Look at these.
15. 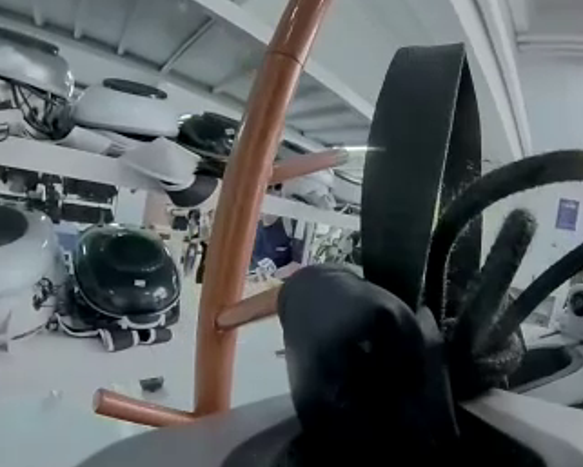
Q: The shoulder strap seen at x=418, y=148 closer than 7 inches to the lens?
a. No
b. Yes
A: b
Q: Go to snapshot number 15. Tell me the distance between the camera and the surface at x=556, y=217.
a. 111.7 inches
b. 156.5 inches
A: a
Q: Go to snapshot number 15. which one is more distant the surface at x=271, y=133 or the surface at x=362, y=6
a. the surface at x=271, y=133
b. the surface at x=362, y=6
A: b
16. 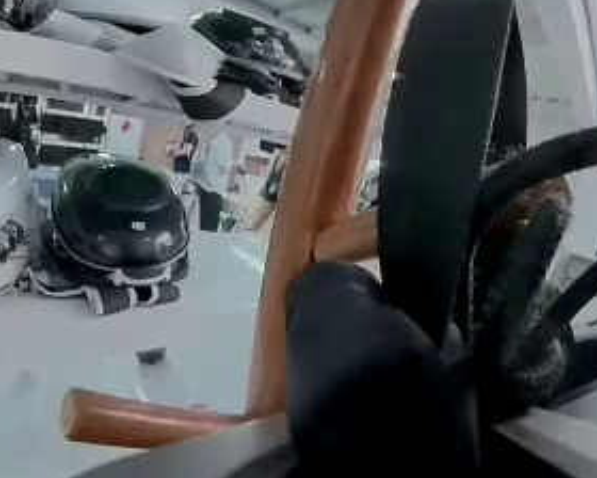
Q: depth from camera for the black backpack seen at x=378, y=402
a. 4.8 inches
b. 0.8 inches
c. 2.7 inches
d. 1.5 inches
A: c
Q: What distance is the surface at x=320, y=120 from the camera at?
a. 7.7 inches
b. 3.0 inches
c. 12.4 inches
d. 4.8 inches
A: d
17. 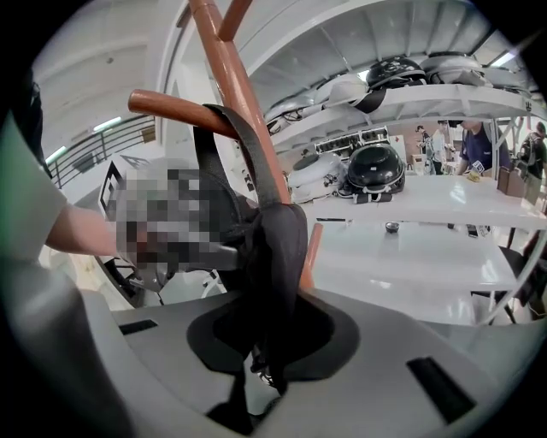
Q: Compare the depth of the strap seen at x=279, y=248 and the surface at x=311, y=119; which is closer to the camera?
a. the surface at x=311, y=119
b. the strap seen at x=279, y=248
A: b
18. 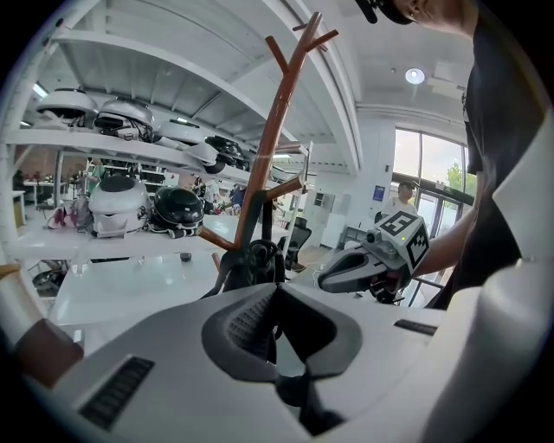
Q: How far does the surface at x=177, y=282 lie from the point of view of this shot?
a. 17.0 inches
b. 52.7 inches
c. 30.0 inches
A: c
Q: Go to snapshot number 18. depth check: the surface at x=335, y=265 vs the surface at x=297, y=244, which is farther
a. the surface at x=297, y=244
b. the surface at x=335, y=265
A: a
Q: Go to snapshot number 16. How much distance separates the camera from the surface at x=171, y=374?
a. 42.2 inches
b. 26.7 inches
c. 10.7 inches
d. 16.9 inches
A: a
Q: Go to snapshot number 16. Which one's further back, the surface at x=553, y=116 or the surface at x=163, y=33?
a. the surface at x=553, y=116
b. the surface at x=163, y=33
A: a
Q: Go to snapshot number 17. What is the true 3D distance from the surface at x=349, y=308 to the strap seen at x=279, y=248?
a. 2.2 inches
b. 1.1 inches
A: a
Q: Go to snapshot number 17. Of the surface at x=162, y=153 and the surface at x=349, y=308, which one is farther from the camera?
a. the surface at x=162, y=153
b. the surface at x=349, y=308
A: a
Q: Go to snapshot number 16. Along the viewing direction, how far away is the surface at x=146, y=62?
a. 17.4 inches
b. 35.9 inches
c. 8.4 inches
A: a
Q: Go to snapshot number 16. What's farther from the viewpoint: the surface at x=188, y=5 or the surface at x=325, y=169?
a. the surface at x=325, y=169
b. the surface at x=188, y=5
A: b
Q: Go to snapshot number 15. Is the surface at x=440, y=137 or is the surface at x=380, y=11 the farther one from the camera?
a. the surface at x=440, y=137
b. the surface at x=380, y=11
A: b
